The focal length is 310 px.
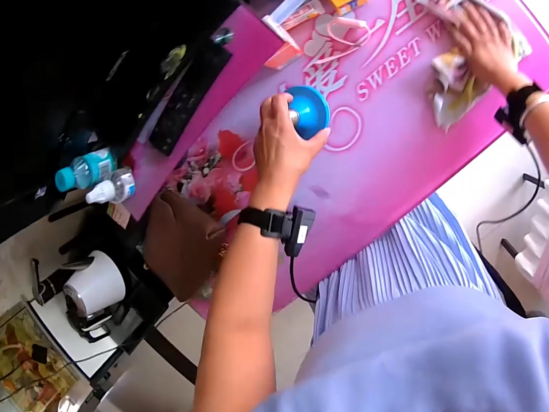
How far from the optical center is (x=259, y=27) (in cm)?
30.0

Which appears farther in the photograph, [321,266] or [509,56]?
[321,266]

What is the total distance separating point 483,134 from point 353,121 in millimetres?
224

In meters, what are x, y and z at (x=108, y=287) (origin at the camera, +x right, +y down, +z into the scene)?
(-0.420, 0.188, 0.657)

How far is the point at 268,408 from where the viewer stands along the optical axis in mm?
188

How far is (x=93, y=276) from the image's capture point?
64.1 cm

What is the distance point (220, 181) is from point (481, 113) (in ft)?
1.600

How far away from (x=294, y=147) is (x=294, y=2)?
0.835 feet

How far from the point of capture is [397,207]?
1.637ft

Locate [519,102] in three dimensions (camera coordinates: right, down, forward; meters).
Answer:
(0.318, -0.149, 0.292)

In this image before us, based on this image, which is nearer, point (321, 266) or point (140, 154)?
point (140, 154)

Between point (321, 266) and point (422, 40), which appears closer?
point (422, 40)

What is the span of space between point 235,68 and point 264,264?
0.239m

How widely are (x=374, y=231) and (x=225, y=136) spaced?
326 millimetres

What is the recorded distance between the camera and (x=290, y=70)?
48.6 centimetres

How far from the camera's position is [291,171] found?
1.309 feet

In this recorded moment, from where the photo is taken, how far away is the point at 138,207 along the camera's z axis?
42.4cm

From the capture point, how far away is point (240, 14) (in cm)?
29.8

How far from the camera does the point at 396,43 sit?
422 millimetres

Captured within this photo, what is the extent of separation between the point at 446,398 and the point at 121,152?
1.540 ft

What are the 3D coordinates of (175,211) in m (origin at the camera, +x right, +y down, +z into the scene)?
(-0.201, 0.009, 0.593)
